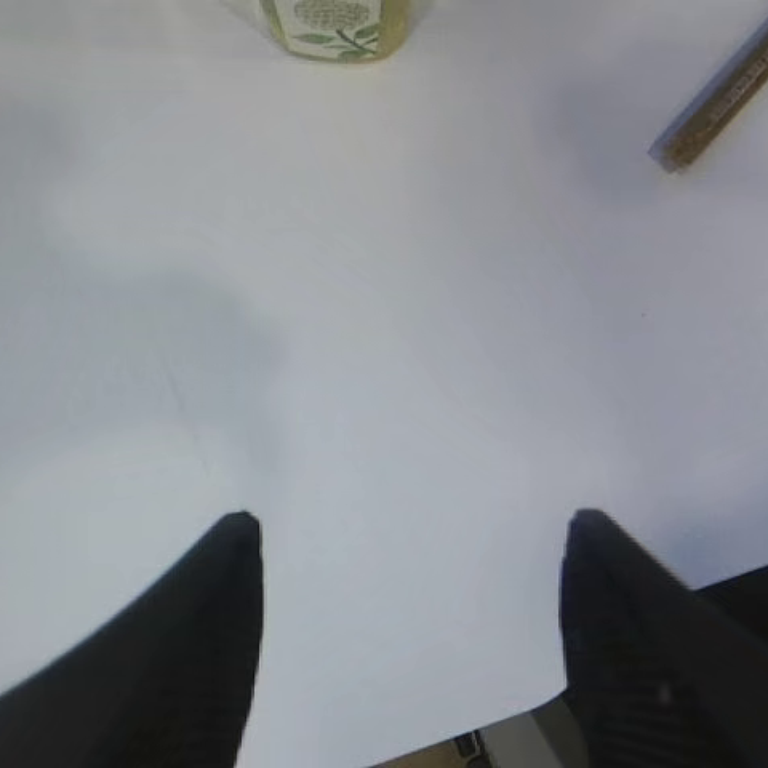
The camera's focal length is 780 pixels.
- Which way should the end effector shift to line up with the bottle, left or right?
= left
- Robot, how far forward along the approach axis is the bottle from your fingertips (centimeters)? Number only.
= 22.6
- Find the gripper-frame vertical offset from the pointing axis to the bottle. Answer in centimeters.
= 8.1 up
